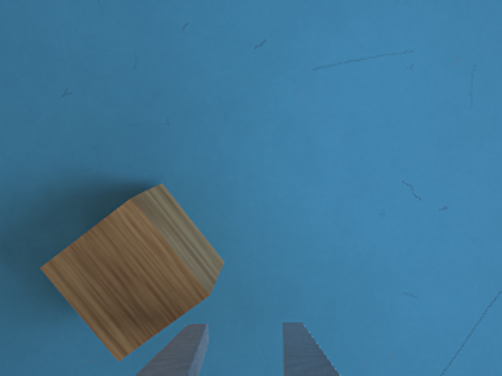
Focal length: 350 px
From the fingertips, the distance to the block comes to 1.6 inches.
Measured sideways from the fingers, the position of point column 163, row 319 is 1.1 inches to the left.
